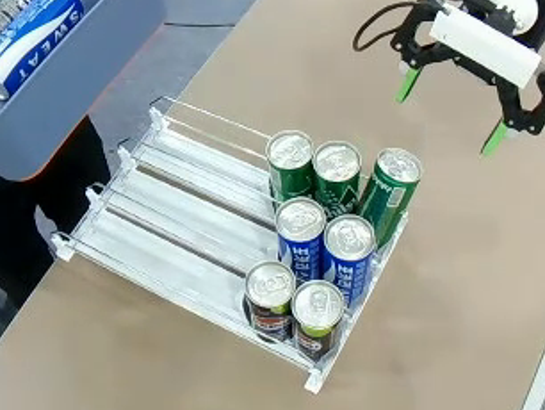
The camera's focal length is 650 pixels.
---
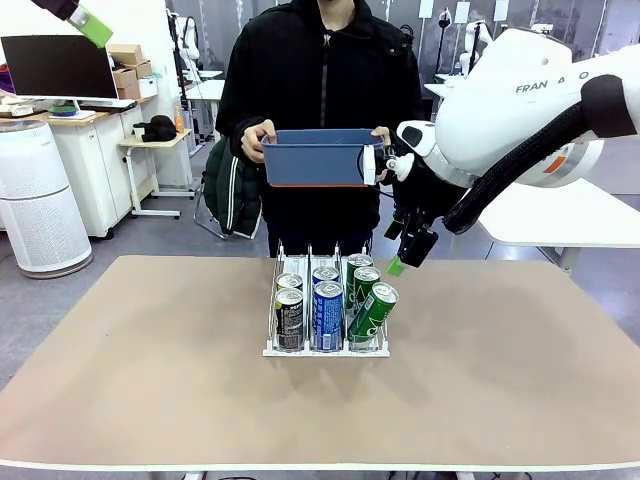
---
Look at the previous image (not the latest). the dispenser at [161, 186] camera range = 84 cm
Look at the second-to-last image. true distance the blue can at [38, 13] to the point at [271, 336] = 43 cm
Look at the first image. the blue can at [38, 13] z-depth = 61 cm
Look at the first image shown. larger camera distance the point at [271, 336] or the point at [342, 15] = The point at [342, 15]
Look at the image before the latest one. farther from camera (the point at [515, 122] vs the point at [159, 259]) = The point at [159, 259]
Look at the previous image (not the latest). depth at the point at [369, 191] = 70 cm
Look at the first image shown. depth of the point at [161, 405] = 70 cm
